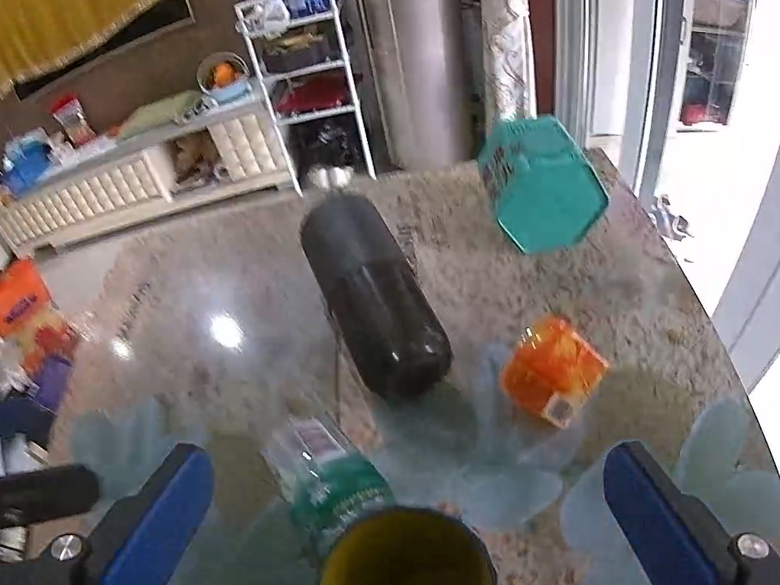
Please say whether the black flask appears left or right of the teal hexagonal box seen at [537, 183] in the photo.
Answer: Left.
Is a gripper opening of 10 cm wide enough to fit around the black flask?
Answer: Yes.
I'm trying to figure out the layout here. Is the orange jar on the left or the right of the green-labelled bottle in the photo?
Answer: Right.
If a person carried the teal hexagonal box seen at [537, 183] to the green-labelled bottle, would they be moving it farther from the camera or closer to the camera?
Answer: Closer.
